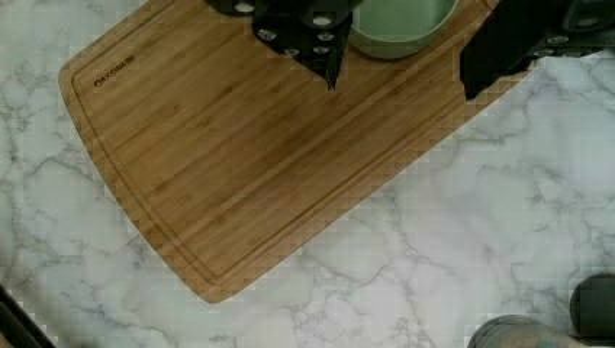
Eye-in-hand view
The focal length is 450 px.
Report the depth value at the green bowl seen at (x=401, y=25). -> 42.5 cm.
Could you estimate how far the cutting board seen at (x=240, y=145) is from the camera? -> 44.0 cm.
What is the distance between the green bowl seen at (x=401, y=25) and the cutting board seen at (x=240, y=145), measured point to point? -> 19.3 cm.
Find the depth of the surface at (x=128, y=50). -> 46.4 cm.
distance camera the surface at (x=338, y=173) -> 43.3 cm.
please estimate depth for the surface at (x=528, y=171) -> 43.7 cm.
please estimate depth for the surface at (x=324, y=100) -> 44.2 cm.
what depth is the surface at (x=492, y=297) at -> 42.2 cm.
